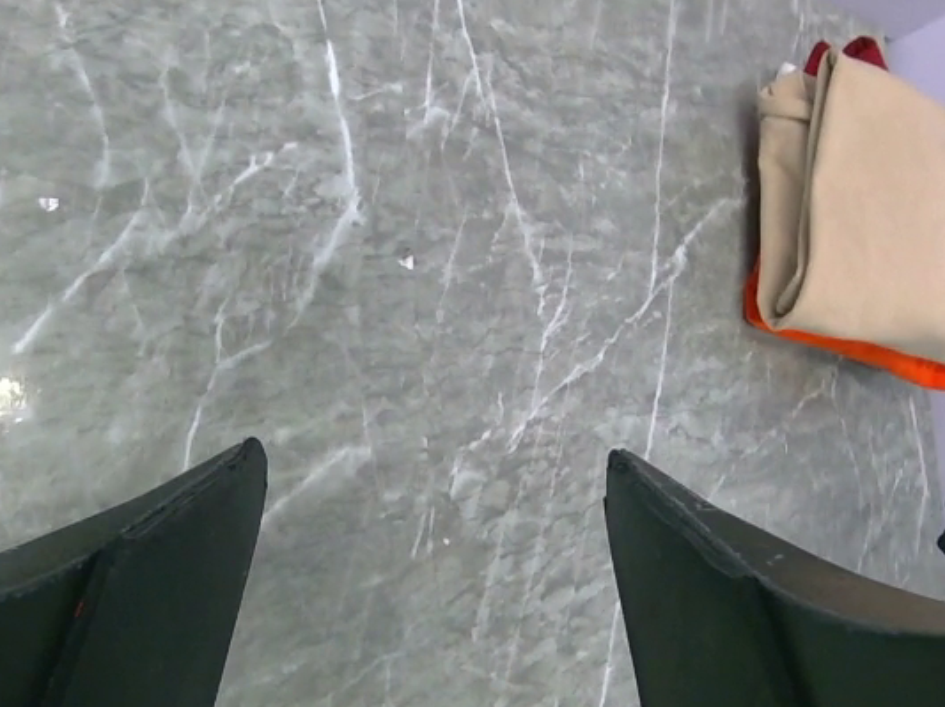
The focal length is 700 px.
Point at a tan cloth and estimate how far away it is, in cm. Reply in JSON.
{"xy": [894, 197], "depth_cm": 50.3}
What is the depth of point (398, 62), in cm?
40.4
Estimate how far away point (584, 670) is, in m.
0.434
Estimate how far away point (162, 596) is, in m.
0.100
